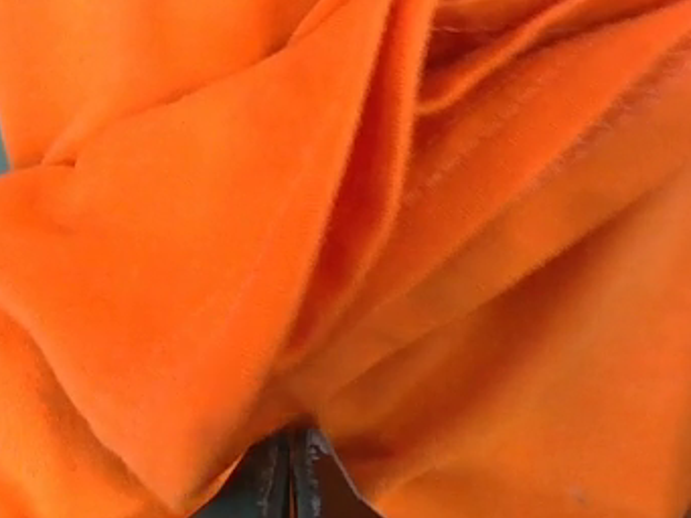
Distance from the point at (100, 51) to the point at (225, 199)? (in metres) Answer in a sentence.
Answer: The point at (225, 199) and the point at (100, 51) are 0.037 metres apart.
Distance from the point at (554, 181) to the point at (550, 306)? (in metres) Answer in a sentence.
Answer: The point at (550, 306) and the point at (554, 181) are 0.027 metres apart.
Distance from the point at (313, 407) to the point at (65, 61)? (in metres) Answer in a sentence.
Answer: The point at (65, 61) and the point at (313, 407) are 0.075 metres apart.
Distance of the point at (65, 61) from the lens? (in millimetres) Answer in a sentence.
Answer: From the viewpoint of this photo, the point at (65, 61) is 141 millimetres away.
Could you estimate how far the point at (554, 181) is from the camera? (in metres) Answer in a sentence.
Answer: The point at (554, 181) lies at roughly 0.135 metres from the camera.
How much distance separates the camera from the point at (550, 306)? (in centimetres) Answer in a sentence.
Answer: The camera is separated from the point at (550, 306) by 15.0 centimetres.
